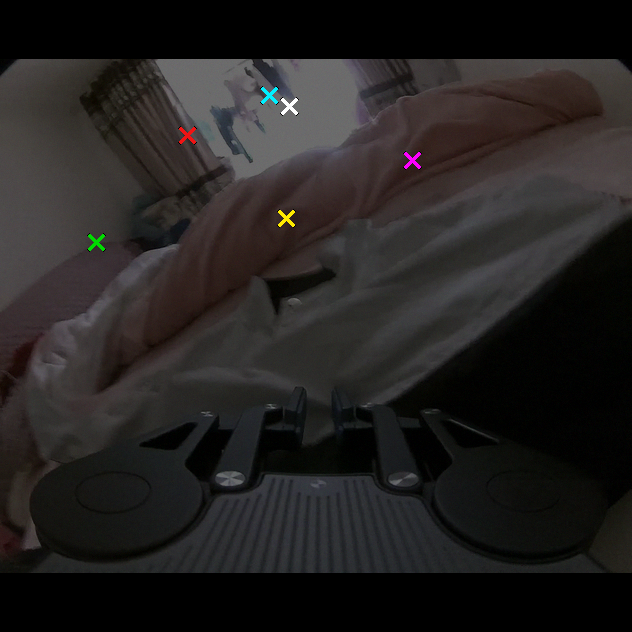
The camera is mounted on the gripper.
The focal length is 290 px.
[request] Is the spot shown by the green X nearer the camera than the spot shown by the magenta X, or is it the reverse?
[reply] spot shown by the magenta X
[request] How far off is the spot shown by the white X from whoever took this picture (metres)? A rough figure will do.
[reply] 2.3
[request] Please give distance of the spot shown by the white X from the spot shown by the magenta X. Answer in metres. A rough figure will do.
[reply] 2.7
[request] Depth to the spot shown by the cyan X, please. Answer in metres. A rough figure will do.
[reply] 2.2
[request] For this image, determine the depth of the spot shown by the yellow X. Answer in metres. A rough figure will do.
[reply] 0.5
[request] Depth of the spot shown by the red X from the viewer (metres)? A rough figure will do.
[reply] 1.8
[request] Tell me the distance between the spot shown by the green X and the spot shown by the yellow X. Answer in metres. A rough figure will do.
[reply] 1.9
